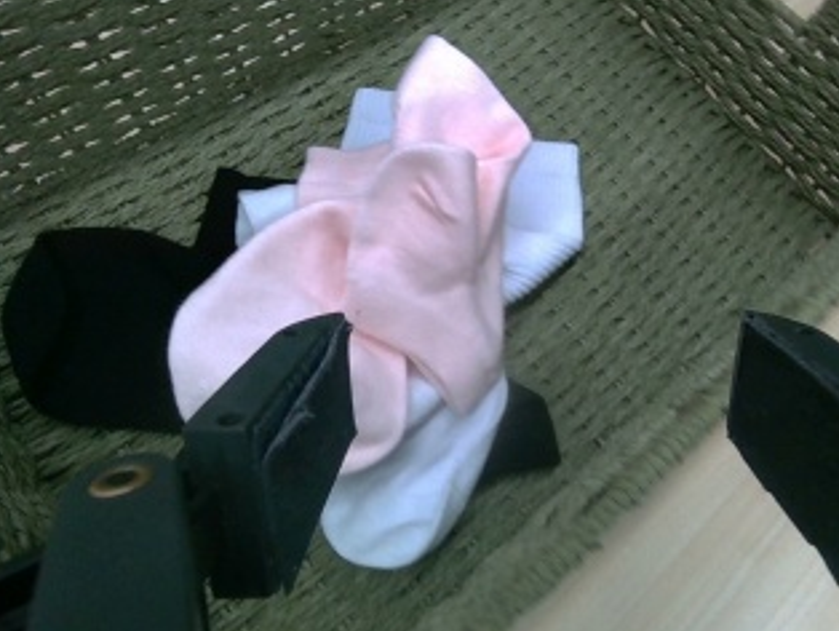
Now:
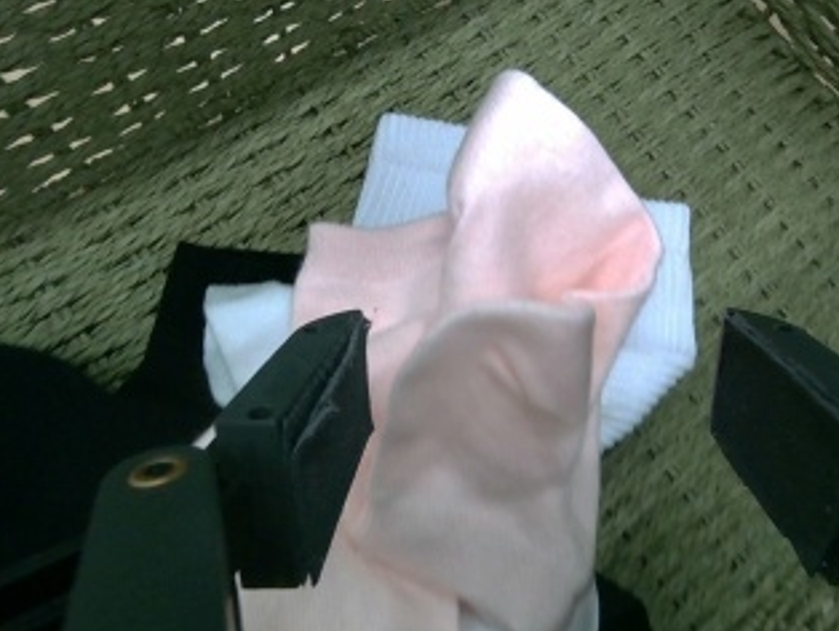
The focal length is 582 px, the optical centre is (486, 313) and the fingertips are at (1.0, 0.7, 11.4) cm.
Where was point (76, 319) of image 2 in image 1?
[145, 224]
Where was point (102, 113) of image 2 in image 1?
[166, 86]
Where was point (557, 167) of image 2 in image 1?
[458, 87]
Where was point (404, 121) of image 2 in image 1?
[372, 92]
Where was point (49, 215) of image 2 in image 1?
[125, 159]
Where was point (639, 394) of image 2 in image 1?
[537, 259]
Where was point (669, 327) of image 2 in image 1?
[561, 222]
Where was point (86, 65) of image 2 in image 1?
[160, 50]
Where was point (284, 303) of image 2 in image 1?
[291, 193]
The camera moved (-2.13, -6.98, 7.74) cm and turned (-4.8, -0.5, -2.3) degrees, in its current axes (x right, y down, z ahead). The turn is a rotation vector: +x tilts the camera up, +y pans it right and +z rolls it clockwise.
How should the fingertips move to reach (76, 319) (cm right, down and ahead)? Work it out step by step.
In image 1: (145, 224)
Lens distortion: small
With the camera's turn undone = (145, 224) rotated by (4.8, 0.5, 2.3) degrees = (151, 160)
Parallax in y = 160 - 319 = -159 px
Pixels from centre = 160 - 313 = -153 px
Depth = (focal length * move down - pixels from centre * move ahead) / parallax = (582 * (-6.98) - (-153) * 7.74) / (-159) = (-4062.36 - (-1184.22)) / (-159) = -2878.14 / (-159) = 18.1 cm
Right of the camera = (x - centre x) * depth / focal length = (76 - 486) * 18.1 / 582 = -12.8 cm
Down from the camera = (y - centre y) * depth / focal length = (319 - 313) * 18.1 / 582 = 0.2 cm
From the fingertips = (right, down, depth) - fingertips = (-12.8, 0.2, 18.1) - (1.0, 0.7, 11.4) = (-13.8, -0.5, 6.7) cm
Between the fingers? no
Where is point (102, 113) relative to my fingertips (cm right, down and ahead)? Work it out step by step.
In image 1: (166, 86)
Lens distortion: small
With the camera's turn undone = (166, 86) rotated by (4.8, 0.5, 2.3) degrees = (171, 16)
Parallax in y = 16 - 113 = -97 px
Pixels from centre = 16 - 313 = -297 px
Depth = (focal length * move down - pixels from centre * move ahead) / parallax = (582 * (-6.98) - (-297) * 7.74) / (-97) = (-4062.36 - (-2298.78)) / (-97) = -1763.58 / (-97) = 18.2 cm
Right of the camera ≈ -12.2 cm
Down from the camera ≈ -6.3 cm
From the fingertips = (right, down, depth) - fingertips = (-12.2, -6.3, 18.2) - (1.0, 0.7, 11.4) = (-13.2, -7.0, 6.8) cm
Between the fingers? no
